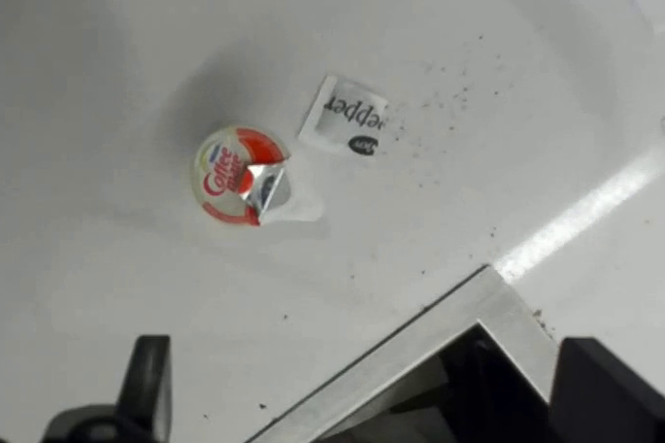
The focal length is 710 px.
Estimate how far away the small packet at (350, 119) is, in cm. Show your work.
Real span: about 2.8 cm
Opposite edges: (313, 105), (383, 133)
Span in pixels = sqrt((383 - 313)^2 + (133 - 105)^2) = 75 px
Distance = focal length * real span / span in pixels = 710 * 2.8 / 75 = 26.5 cm
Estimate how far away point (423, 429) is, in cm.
52.2
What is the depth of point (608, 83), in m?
0.25
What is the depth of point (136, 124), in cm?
26.6
